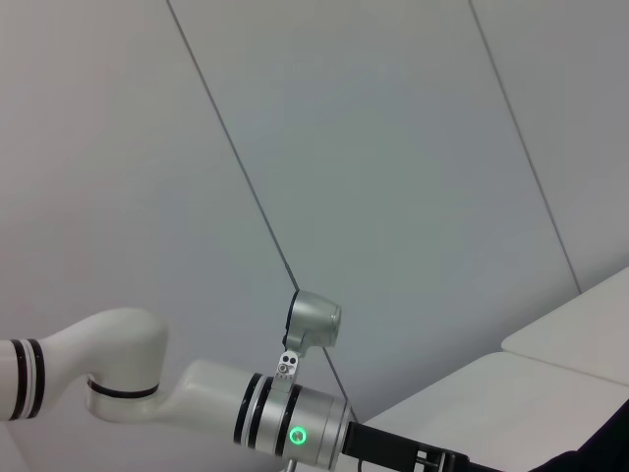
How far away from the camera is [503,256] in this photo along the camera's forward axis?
89.0 cm

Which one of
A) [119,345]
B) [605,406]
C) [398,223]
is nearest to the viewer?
[119,345]

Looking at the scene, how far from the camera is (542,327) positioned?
82.8cm

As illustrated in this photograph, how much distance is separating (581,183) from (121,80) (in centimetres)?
67.6

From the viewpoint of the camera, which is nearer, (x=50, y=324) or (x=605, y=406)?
(x=605, y=406)

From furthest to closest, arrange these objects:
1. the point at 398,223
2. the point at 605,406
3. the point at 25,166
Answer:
the point at 398,223 → the point at 25,166 → the point at 605,406

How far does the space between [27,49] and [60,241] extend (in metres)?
0.23

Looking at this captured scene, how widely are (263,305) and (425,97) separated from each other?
36.9 centimetres

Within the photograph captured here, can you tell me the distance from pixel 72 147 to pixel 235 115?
203 mm

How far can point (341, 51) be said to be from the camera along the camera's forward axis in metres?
0.81

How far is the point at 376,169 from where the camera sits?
0.83 meters

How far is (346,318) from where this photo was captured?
834mm

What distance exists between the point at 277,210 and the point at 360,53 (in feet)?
0.80

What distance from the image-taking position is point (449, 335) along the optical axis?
0.87 metres

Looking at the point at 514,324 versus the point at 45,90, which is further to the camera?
the point at 514,324

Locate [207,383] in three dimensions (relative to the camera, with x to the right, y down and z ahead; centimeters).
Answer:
(-9.5, 12.2, 50.3)

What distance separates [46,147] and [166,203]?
0.500 ft

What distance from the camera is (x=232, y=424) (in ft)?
1.62

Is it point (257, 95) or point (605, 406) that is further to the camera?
point (257, 95)

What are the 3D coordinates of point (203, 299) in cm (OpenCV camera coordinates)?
(-15.3, 8.0, 78.2)

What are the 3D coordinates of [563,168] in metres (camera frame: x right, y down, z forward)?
(0.367, -0.105, 0.906)

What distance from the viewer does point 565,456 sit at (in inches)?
20.94

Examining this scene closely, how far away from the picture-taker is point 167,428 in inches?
30.67
